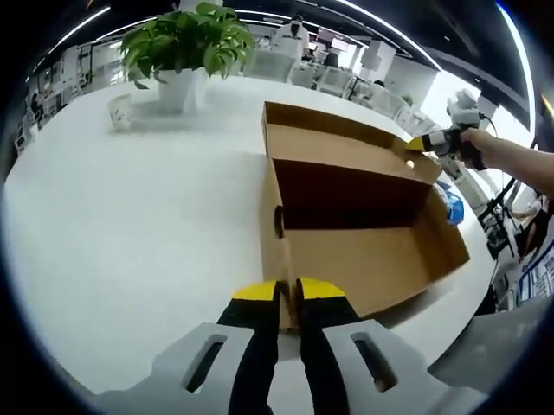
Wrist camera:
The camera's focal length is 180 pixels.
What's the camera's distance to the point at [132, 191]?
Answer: 20.7 centimetres.
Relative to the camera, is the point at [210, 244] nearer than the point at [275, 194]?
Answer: Nope.
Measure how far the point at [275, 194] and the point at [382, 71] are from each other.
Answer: 703.9 centimetres.
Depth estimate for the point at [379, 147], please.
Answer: 34.2 centimetres.
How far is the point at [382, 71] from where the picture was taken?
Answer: 446.9 centimetres.
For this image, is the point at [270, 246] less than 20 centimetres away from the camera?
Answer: Yep.
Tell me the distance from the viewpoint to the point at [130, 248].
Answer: 15.7 centimetres.
